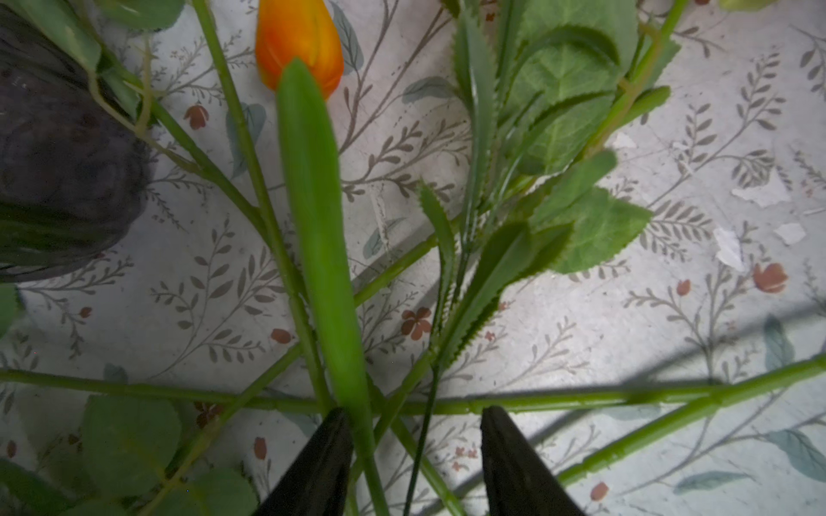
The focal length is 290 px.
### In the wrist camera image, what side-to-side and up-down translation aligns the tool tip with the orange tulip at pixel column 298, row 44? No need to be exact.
41 millimetres left; 105 millimetres up

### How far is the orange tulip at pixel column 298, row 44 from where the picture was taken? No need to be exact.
103 millimetres

